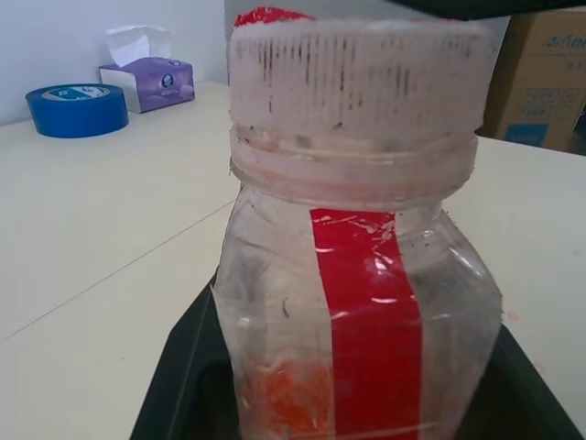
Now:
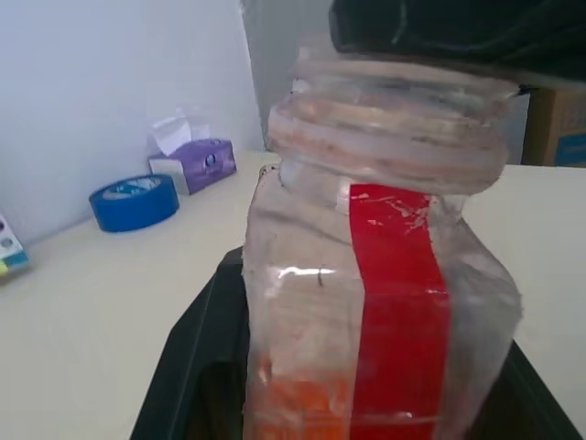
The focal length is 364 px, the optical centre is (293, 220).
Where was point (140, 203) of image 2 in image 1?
[85, 111]
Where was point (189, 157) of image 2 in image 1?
[145, 73]
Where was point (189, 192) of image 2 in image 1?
[141, 111]
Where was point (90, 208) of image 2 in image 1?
[26, 108]
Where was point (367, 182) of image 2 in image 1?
moved
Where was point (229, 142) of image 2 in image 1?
[189, 66]
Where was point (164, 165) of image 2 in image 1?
[116, 77]
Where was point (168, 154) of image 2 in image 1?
[121, 66]
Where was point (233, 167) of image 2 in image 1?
[191, 93]
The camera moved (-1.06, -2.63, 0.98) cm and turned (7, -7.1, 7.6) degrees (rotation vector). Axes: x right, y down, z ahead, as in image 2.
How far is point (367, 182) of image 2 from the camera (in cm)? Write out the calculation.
Match in image 1: it moved, so can't triangulate
Depth by eye ≈ 6.1 cm
